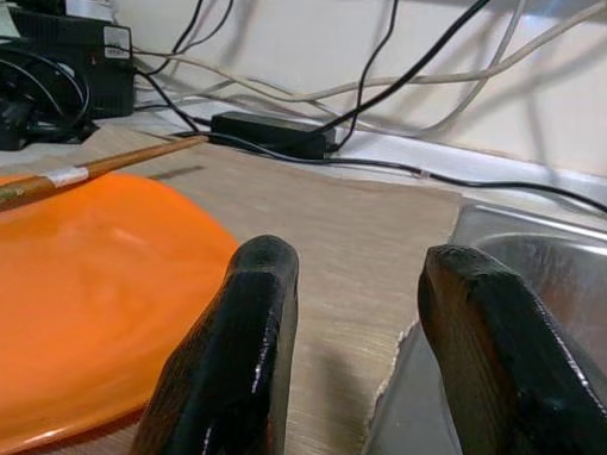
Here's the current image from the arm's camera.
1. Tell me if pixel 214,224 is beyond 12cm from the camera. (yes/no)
Yes.
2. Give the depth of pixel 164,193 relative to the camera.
I'd estimate 30.7cm.
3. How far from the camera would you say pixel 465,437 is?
7.8cm or so.
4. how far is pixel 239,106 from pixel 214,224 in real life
About 34.7cm.
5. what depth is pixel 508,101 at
47.9cm or so.
